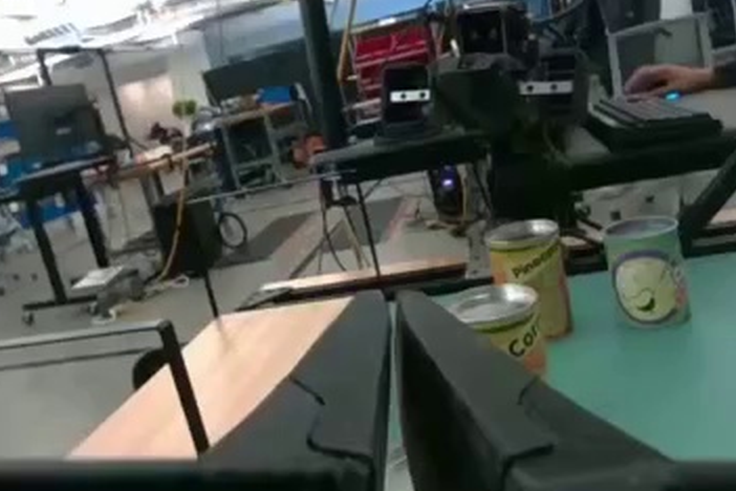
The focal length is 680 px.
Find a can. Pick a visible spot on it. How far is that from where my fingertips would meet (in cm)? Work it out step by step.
Where the fingertips would meet: pixel (391, 320), depth: about 11.0 cm
Can: pixel (642, 240), depth: about 57.0 cm
Ahead = object depth - fingertip depth = 57.0 - 11.0 = 46.0 cm
Right of the fingertips: about 25.4 cm
Down from the fingertips: about 1.4 cm
Straight-line distance = sqrt(ahead^2 + right^2 + down^2) = sqrt(46.0^2 + 25.4^2 + 1.4^2) = 52.6 cm
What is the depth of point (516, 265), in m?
0.599
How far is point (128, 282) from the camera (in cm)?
420.9
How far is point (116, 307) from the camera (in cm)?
409.4
